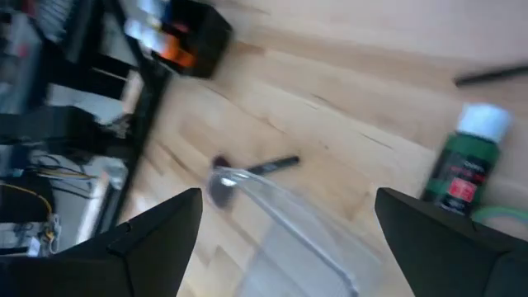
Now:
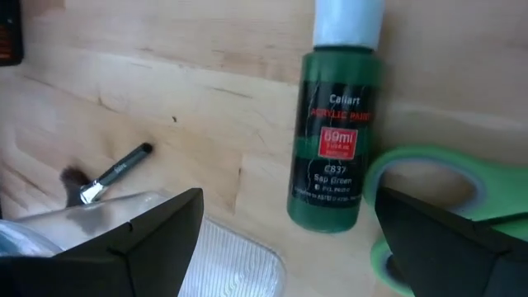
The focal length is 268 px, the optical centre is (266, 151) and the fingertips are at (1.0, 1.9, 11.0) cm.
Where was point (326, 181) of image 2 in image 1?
[448, 210]
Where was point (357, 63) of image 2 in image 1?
[485, 148]
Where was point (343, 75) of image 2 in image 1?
[475, 152]
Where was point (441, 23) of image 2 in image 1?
out of view
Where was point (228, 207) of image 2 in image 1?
[347, 216]
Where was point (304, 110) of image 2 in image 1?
[440, 165]
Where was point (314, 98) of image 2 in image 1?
[452, 160]
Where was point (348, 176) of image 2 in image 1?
[463, 211]
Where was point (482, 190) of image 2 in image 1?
out of view
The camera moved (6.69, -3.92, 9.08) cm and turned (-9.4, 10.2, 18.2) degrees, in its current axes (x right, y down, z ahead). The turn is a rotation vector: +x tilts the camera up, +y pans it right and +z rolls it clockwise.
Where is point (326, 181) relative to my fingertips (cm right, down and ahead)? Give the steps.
Match in image 1: (448, 210)
Lens distortion: small
Corrected for the turn = (448, 210) rotated by (9.4, -10.2, -18.2) degrees = (387, 116)
Parallax in y = 116 − 181 = -65 px
Pixels from centre = 116 − 151 = -35 px
Depth = (focal length × move down − pixels from centre × move ahead) / parallax = (268 × (-3.92) − (-35) × 9.08) / (-65) = (-1050.56 − (-317.8)) / (-65) = -732.76 / (-65) = 11.3 cm
Right of the camera = (x − centre x) × depth / focal length = (326 − 266) × 11.3 / 268 = 2.5 cm
Down from the camera = (y − centre y) × depth / focal length = (181 − 151) × 11.3 / 268 = 1.3 cm
From the fingertips = (right, down, depth) − fingertips = (2.5, 1.3, 11.3) − (1.0, 1.9, 11.0) = (1.5, -0.6, 0.3) cm
Is that point where the fingertips would close? maybe
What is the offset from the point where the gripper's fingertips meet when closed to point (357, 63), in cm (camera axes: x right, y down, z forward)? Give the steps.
Match in image 1: (485, 148)
Lens distortion: too large to triangulate
Depth ≈ 10.1 cm
Right of the camera = (x − centre x) × depth / focal length = (357 − 266) × 10.1 / 268 = 3.4 cm
Down from the camera = (y − centre y) × depth / focal length = (63 − 151) × 10.1 / 268 = -3.3 cm
From the fingertips = (right, down, depth) − fingertips = (3.4, -3.3, 10.1) − (1.0, 1.9, 11.0) = (2.4, -5.2, -0.9) cm
Is that point where the fingertips would close? no
